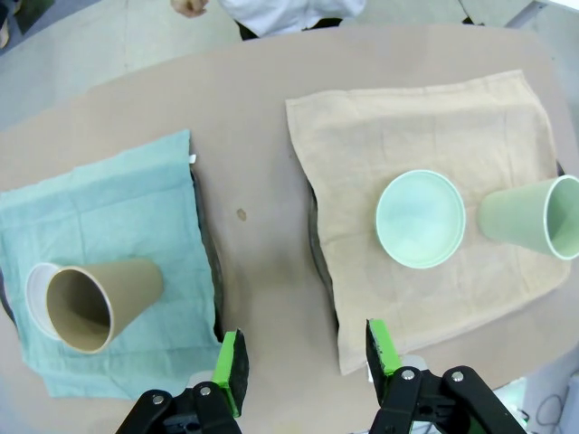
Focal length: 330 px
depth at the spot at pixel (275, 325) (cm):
42.4
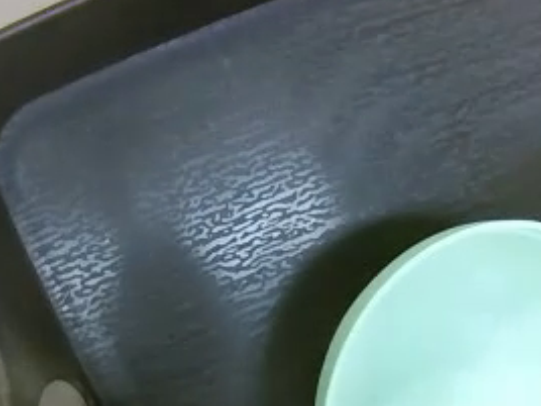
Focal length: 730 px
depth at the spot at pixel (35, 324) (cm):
21.2
